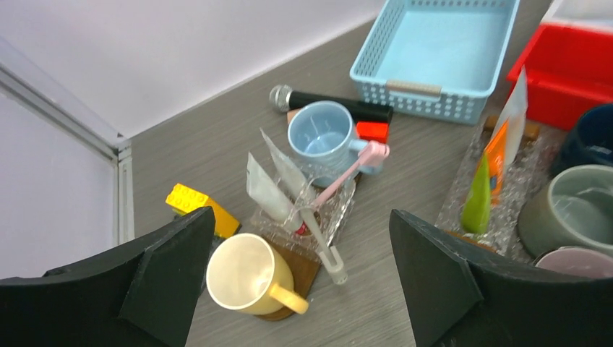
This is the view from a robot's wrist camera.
Work out how far the point at x=84, y=162 is from the camera's viewpoint. Use a full sentence.
The point at x=84, y=162 has a depth from the camera of 65.6 cm.
How far is the point at x=84, y=162 from the point at x=181, y=166? Use a full sentence.
The point at x=84, y=162 and the point at x=181, y=166 are 22.5 cm apart.
How much is the distance from the point at x=44, y=178 to the point at x=442, y=310? Use a full sentence.
Taking depth into account, the point at x=44, y=178 and the point at x=442, y=310 are 67.4 cm apart.
distance from the point at x=275, y=78 to the point at x=291, y=92? Use a full sentence.
Measured in 3D, the distance from the point at x=275, y=78 to the point at x=291, y=92 is 11.8 cm.
Which has the larger distance to the camera, the point at x=275, y=78 or the point at x=291, y=92? Use a full sentence.
Comparing the point at x=275, y=78 with the point at x=291, y=92, the object at greater depth is the point at x=275, y=78.
